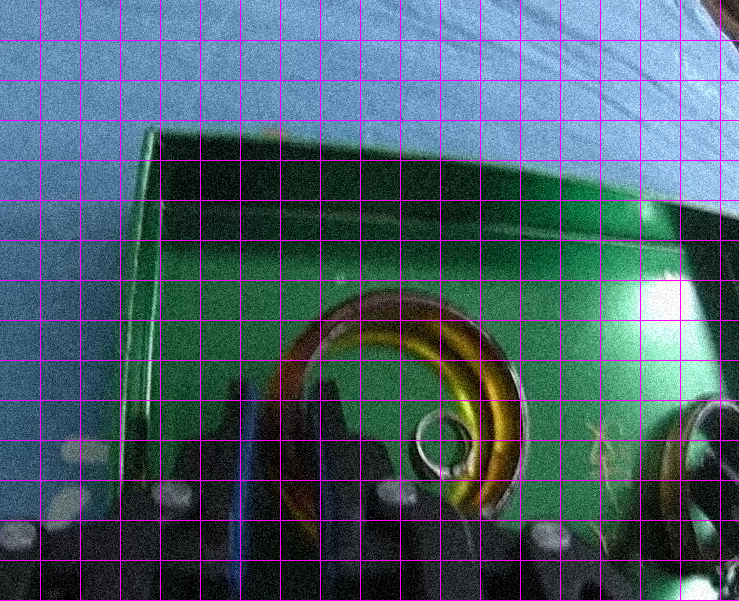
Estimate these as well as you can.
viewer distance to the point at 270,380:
135 mm.
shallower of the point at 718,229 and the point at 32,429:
The point at 32,429.
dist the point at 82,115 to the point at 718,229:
297 mm.
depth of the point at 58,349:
118 mm.
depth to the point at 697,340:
204 mm.
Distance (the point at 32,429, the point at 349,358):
90 mm.
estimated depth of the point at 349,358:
145 mm.
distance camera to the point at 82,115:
152 mm.
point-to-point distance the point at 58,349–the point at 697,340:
255 mm.
